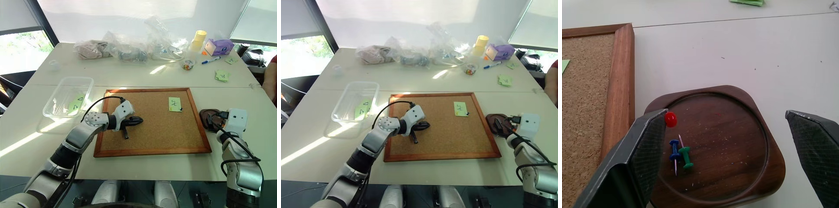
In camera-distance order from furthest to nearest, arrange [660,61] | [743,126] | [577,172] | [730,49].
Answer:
[730,49] → [660,61] → [743,126] → [577,172]

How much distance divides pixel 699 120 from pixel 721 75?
0.07m

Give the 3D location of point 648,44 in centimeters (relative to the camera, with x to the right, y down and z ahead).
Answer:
(-6.3, -7.3, 21.1)

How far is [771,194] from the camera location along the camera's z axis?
0.347 feet

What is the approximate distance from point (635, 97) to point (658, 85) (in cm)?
2.5

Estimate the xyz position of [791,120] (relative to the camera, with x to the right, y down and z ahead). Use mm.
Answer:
(54, 10, 99)

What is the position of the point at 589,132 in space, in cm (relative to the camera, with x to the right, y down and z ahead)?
(-8.0, 2.1, 12.3)

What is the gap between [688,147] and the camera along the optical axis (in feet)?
0.38

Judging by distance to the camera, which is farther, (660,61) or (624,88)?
(660,61)

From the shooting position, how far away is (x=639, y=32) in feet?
0.74

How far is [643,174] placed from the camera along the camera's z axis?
66mm

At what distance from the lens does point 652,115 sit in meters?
0.09

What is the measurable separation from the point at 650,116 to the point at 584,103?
0.293 ft

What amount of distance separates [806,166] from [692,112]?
0.09m

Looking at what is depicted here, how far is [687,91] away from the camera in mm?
153

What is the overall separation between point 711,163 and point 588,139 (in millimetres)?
88

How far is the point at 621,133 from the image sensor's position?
0.12 metres

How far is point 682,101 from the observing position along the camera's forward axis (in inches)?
5.77

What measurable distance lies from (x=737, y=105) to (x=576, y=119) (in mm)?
128

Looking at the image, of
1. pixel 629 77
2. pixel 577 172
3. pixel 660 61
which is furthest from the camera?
pixel 660 61

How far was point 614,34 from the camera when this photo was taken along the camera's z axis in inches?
8.03

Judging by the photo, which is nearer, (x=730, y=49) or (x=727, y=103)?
(x=727, y=103)

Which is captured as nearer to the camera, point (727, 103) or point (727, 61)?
point (727, 103)
